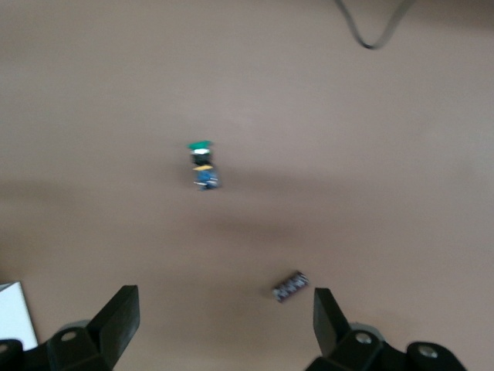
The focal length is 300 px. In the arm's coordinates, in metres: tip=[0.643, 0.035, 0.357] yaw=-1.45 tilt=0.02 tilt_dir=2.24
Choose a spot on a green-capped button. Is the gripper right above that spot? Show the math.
Green-capped button: at (203, 166)
Going straight down, the gripper lands at: (243, 194)
Error right in the picture: about -0.064 m
Error up in the picture: about 0.053 m
Picture right, in the arm's axes = (cos(yaw), sin(yaw)) = (cos(-1.45), sin(-1.45)) = (0.121, -0.993)
Picture up, in the arm's axes = (-sin(yaw), cos(yaw)) = (0.993, 0.121)
Move = error right * picture right + error up * picture up = -0.064 * (0.121, -0.993) + 0.053 * (0.993, 0.121) = (0.045, 0.070) m
Target = tip + move = (0.643, 0.035) + (0.045, 0.070) = (0.688, 0.105) m
Length of the move = sqrt(0.045^2 + 0.070^2) = 0.083 m
Lined up (within 0.02 m)? 0.083 >= 0.02, so no
